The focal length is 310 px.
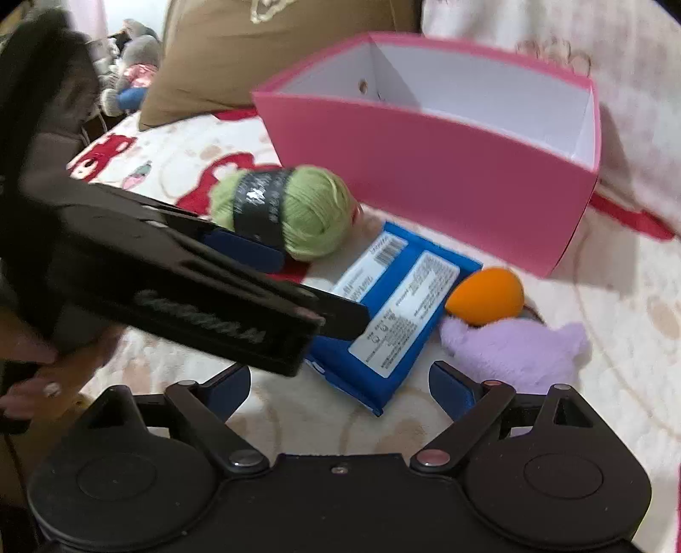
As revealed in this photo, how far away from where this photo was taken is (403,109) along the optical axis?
0.170 metres

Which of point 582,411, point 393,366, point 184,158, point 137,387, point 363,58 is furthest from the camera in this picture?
point 184,158

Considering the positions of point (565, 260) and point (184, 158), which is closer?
point (565, 260)

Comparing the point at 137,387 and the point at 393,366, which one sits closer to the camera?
the point at 393,366

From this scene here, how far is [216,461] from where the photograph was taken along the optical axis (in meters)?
0.056

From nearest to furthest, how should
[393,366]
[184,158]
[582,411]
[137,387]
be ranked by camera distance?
[582,411]
[393,366]
[137,387]
[184,158]

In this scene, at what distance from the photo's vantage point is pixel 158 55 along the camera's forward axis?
0.802 metres

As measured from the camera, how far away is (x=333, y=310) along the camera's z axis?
142 millimetres

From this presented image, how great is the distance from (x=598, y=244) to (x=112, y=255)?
12.59 inches

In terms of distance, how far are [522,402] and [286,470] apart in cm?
7.0

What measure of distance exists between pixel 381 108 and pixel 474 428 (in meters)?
0.190

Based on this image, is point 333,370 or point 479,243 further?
point 479,243

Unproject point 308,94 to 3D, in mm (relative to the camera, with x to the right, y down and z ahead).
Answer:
(-32, -215, 289)

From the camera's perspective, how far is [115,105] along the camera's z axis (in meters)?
0.794

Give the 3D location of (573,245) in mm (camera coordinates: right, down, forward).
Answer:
(200, -42, 212)

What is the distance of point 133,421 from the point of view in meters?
0.063

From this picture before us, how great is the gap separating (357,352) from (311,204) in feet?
0.338

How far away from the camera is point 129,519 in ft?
0.113

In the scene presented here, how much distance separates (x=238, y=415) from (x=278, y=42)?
0.500 m

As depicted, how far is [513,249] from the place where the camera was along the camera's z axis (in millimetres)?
207

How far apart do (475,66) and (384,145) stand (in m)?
0.199

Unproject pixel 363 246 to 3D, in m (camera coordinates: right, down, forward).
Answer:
(0.021, -0.040, 0.256)

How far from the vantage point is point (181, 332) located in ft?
0.240
